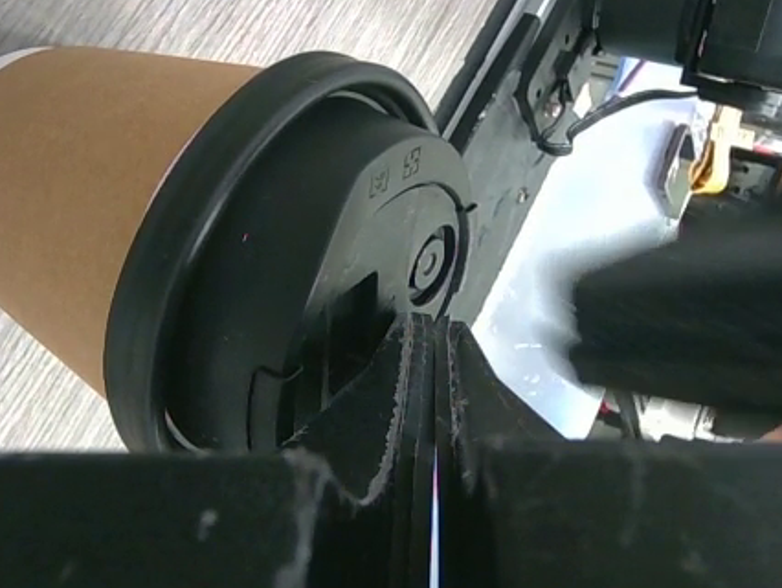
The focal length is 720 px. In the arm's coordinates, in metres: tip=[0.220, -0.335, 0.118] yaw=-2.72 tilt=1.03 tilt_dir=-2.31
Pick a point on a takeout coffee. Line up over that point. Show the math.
Takeout coffee: pixel (79, 179)
Where the gripper would land: (106, 195)
Gap right in the picture: about -0.042 m
Gap up in the picture: about 0.039 m
Picture right, in the arm's axes = (cos(yaw), sin(yaw)) = (cos(-2.72), sin(-2.72)) = (-0.912, -0.409)
Picture up, in the arm's axes = (-sin(yaw), cos(yaw)) = (0.409, -0.912)
Move = gap right * picture right + gap up * picture up = -0.042 * (-0.912, -0.409) + 0.039 * (0.409, -0.912) = (0.054, -0.018) m
Target = tip + move = (0.220, -0.335) + (0.054, -0.018) = (0.274, -0.353) m
Distance to move = sqrt(0.054^2 + (-0.018)^2) = 0.057 m
Already lined up (within 0.02 m)? 0.057 >= 0.02, so no
